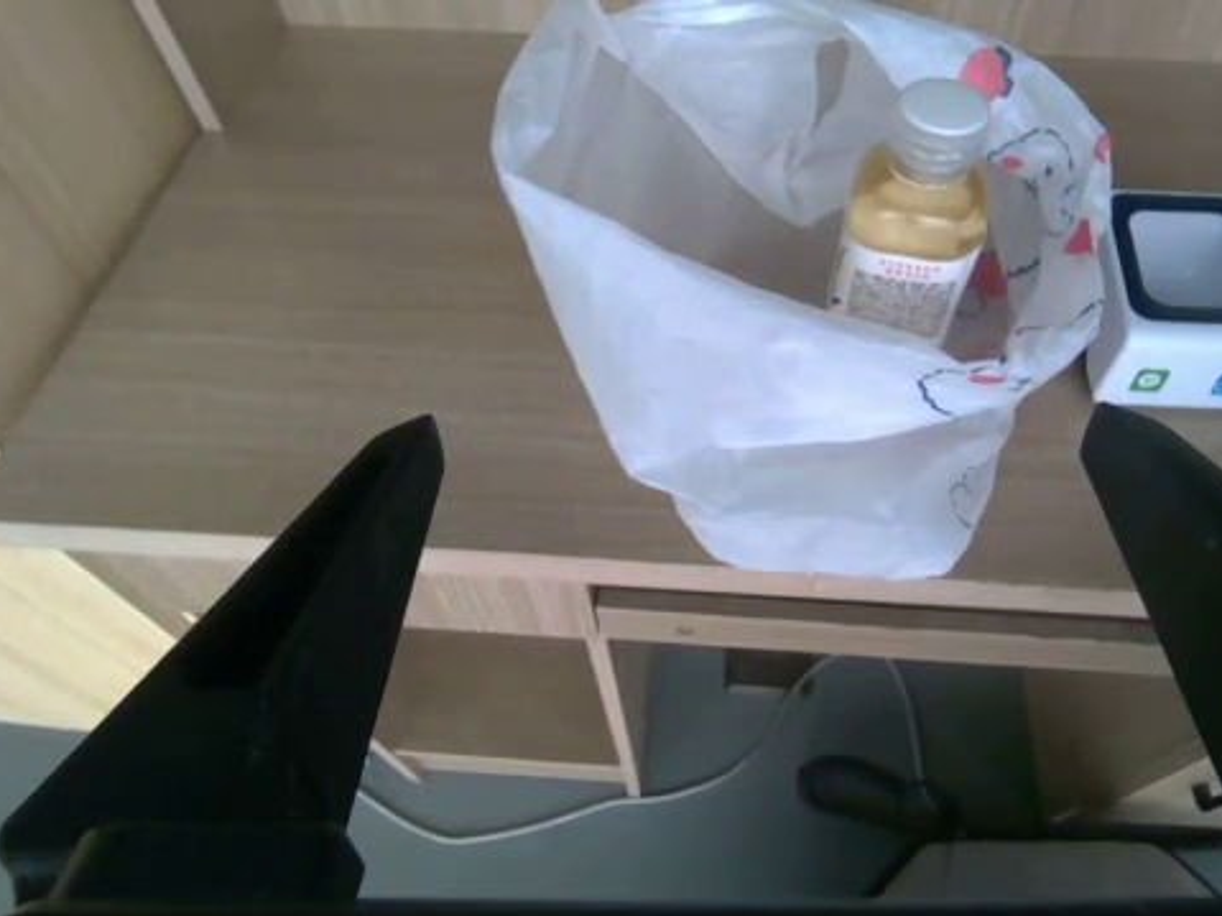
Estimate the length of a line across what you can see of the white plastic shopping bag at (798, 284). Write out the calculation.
Real size ≈ 23.7 cm
Edges: (537, 271), (1100, 301)
Size in the image = √((1100 − 537)² + (301 − 271)²) = 564 px
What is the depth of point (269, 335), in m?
0.503
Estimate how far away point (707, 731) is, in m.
1.075
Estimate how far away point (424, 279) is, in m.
0.529
